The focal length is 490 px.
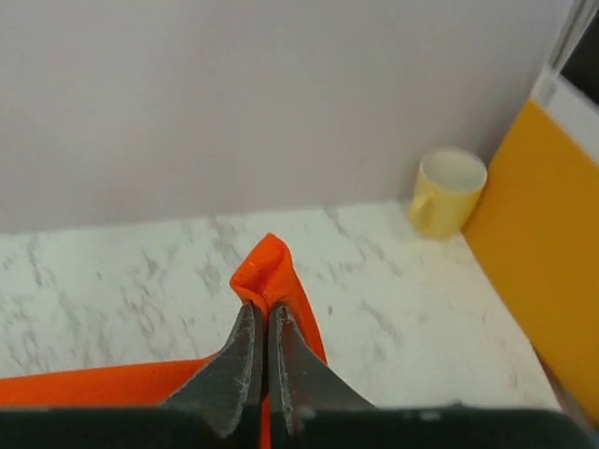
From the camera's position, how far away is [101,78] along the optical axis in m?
0.524

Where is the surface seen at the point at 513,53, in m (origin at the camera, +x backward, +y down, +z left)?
(-0.571, -0.193, -0.241)

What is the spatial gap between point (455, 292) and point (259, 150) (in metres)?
0.303

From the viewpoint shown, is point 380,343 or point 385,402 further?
point 380,343

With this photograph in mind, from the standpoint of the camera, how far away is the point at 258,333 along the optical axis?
11.7cm

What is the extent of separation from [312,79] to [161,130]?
0.613 ft

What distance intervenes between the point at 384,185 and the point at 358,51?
0.696 ft

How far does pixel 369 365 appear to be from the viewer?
1.787 ft

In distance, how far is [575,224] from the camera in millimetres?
503

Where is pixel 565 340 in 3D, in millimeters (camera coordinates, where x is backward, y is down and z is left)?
(-525, 124, -283)

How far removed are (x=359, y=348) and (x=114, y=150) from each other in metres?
0.379

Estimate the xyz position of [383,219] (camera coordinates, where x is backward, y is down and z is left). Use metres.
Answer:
(-0.697, -0.006, -0.117)

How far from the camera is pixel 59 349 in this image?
0.551 metres

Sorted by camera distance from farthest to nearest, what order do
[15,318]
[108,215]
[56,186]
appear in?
[108,215], [56,186], [15,318]

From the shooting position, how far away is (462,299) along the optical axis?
0.607 metres

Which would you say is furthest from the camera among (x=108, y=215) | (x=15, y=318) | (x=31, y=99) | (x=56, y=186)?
(x=108, y=215)

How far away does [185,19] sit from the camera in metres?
0.491

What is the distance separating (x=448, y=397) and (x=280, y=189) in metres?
0.337

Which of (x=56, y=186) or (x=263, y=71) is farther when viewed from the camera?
(x=56, y=186)

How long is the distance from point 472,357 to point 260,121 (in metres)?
0.367

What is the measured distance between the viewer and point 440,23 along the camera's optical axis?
53.3 cm

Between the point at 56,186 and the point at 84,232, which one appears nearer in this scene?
the point at 56,186

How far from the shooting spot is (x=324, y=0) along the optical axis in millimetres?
498
